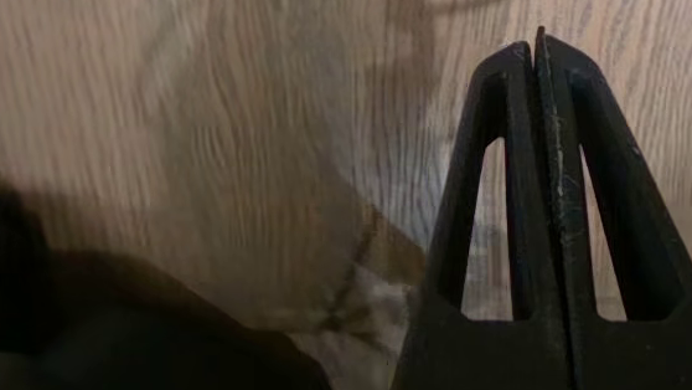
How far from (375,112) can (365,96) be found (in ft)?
0.041

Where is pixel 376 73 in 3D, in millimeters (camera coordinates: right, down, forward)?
(17, -74, 483)

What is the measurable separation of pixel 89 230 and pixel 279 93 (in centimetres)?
17.3

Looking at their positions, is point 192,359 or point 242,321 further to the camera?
point 242,321

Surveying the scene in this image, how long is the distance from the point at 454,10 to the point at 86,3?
0.216 metres

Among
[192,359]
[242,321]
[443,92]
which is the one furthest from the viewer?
[242,321]

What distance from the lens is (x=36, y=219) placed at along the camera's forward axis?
57.4 centimetres

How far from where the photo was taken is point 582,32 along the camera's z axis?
452 millimetres

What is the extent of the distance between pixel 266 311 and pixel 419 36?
0.776 feet

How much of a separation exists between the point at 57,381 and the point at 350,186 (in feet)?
0.663

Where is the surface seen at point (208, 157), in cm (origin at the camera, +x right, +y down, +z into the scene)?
(-8.8, -2.6, 53.0)

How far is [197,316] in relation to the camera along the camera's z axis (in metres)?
0.603

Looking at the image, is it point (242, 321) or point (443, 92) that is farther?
point (242, 321)

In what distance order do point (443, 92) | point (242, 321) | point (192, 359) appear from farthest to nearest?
point (242, 321) > point (192, 359) > point (443, 92)

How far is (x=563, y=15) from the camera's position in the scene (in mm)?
447

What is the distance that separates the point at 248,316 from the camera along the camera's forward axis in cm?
59.8

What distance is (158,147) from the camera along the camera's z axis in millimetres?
531

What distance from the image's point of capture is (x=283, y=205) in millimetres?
543

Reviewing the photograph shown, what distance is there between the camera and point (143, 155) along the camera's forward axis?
0.537m

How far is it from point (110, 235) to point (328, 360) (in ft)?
0.580

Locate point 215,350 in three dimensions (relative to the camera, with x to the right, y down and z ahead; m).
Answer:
(-0.086, 0.101, 0.563)

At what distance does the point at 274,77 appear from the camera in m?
0.494
